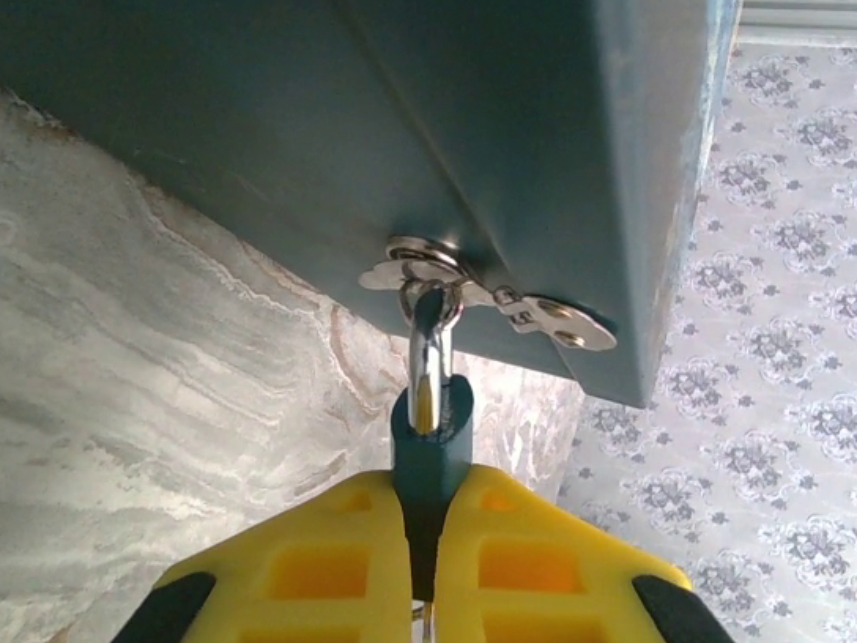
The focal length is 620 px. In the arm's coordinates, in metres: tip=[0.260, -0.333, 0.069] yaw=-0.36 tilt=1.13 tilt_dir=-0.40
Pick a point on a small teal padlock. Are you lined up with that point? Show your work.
Small teal padlock: at (432, 443)
Where the gripper would land if it went straight down: (160, 411)
Offset right in the image ≈ -0.004 m
Offset up in the image ≈ 0.018 m (measured parallel to the ground, though from here the point appears below the landing spot)
Image right, in the arm's axes = (cos(yaw), sin(yaw)) = (cos(-0.36), sin(-0.36)) = (0.936, -0.352)
Image up, in the arm's axes = (-sin(yaw), cos(yaw)) = (0.352, 0.936)
Move = offset right × image right + offset up × image up = -0.004 × (0.936, -0.352) + 0.018 × (0.352, 0.936) = (0.003, 0.018) m
Goal = tip + move = (0.260, -0.333) + (0.003, 0.018) = (0.263, -0.315) m
Distance to move = √(0.003² + 0.018²) = 0.018 m
Lined up (within 0.02 m)? 0.018 < 0.02, so yes
